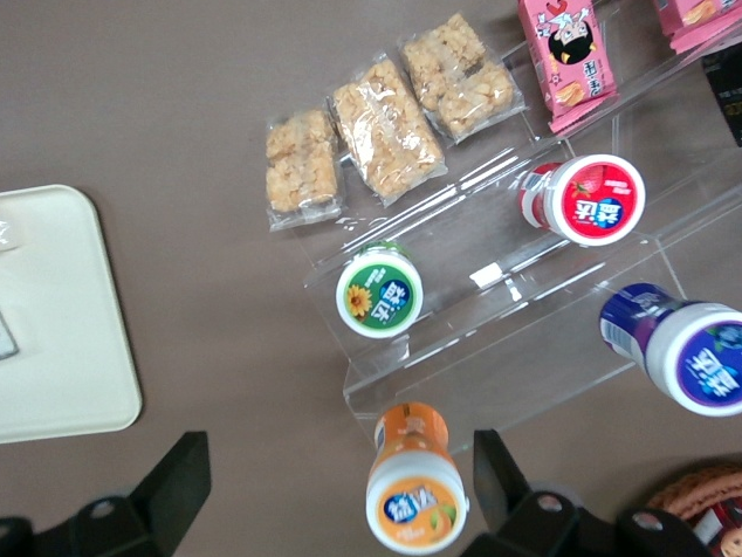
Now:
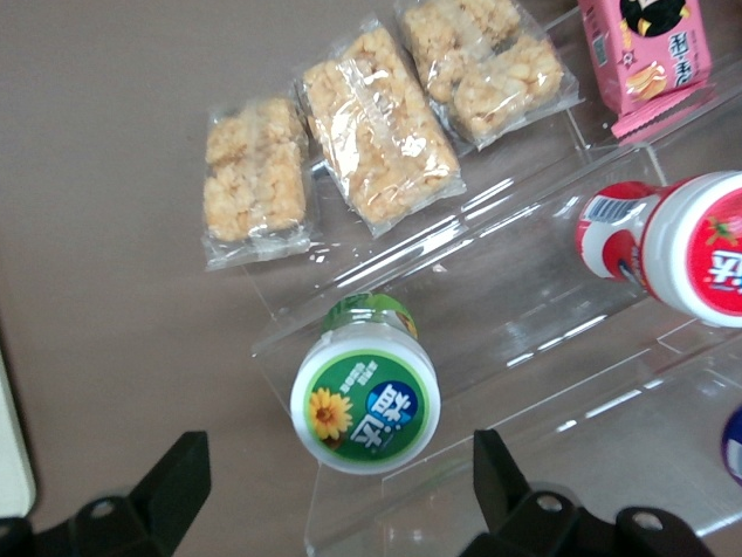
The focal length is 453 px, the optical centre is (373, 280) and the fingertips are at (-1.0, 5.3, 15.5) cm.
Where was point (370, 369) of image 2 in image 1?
[381, 273]
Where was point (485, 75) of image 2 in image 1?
[459, 92]
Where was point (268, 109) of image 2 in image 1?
[309, 118]
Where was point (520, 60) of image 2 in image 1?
[483, 80]
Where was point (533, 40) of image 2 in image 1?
[492, 66]
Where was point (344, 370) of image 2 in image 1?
[367, 273]
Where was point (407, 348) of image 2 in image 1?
[404, 261]
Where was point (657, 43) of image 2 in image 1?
[574, 68]
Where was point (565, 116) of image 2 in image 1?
[521, 117]
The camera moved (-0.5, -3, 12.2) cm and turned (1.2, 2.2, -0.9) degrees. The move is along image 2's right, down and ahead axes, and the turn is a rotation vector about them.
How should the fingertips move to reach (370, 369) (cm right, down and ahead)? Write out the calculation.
In image 1: (381, 273)
Lens distortion: small
Without the rotation = (381, 273) rotated by (-1.2, -2.2, 0.9) degrees = (364, 282)
Shift in y = 282 - 369 = -87 px
Pixels from centre = 282 - 280 = 2 px
Depth = (focal length * move down - pixels from centre * move ahead) / shift = (453 * (-3) - 2 * 12.2) / (-87) = (-1359 - 24.4) / (-87) = -1383.4 / (-87) = 15.9 cm
Right of the camera = (x - centre x) * depth / focal length = (370 - 373) * 15.9 / 453 = -0.1 cm
Down from the camera = (y - centre y) * depth / focal length = (369 - 280) * 15.9 / 453 = 3.1 cm
Offset = (right, down, depth) - fingertips = (-0.1, 3.1, 15.9) - (-1.0, 5.3, 15.5) = (0.9, -2.2, 0.4) cm
If I closed now, would that point be between the fingertips? no
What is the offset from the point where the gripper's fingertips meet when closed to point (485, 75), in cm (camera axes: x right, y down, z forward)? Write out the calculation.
In image 1: (459, 92)
Lens distortion: small
Without the rotation = (459, 92) rotated by (-1.2, -2.2, 0.9) degrees = (443, 105)
Shift in x = 443 - 485 = -42 px
Pixels from centre = 443 - 373 = 70 px
Depth = (focal length * move right - pixels from centre * move ahead) / shift = (453 * (-0.5) - 70 * 12.2) / (-42) = (-226.5 - 854) / (-42) = -1080.5 / (-42) = 25.7 cm
Right of the camera ~ 6.4 cm
Down from the camera ~ -11.8 cm
Offset = (right, down, depth) - fingertips = (6.4, -11.8, 25.7) - (-1.0, 5.3, 15.5) = (7.4, -17.1, 10.2) cm
If I closed now, would that point be between the fingertips? no
